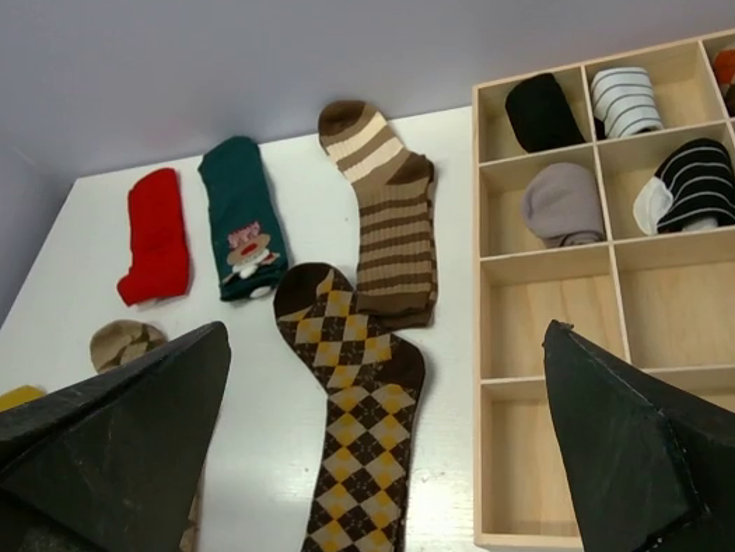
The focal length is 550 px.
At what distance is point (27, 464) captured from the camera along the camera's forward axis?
0.246 feet

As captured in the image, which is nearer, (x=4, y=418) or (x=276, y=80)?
(x=4, y=418)

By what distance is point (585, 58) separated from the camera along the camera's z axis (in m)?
0.561

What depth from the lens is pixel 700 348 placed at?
1.325 ft

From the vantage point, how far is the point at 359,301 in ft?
1.735

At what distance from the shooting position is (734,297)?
1.350 feet

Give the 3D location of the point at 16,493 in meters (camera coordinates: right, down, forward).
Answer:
(-0.045, 0.028, 0.073)

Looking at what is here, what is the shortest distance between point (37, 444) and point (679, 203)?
18.47 inches

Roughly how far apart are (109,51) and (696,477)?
0.739 metres

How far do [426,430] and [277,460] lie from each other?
0.141 m

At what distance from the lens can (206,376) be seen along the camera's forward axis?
13.6cm

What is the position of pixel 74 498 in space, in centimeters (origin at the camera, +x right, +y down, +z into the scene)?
(-4.4, 3.3, 8.5)

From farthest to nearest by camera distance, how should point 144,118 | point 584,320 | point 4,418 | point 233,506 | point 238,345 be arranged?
point 144,118 → point 238,345 → point 233,506 → point 584,320 → point 4,418

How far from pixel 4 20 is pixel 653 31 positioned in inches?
27.72

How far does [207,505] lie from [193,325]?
19.8cm

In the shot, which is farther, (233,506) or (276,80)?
(276,80)

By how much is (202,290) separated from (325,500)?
297 millimetres

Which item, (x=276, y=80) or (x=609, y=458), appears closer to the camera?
(x=609, y=458)

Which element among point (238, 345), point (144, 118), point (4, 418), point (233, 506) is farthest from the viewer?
point (144, 118)

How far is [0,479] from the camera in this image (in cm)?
7.0

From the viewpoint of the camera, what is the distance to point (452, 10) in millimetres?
538

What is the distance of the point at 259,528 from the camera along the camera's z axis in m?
0.476

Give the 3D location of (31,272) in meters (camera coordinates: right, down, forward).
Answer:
(-0.470, -0.005, 0.796)
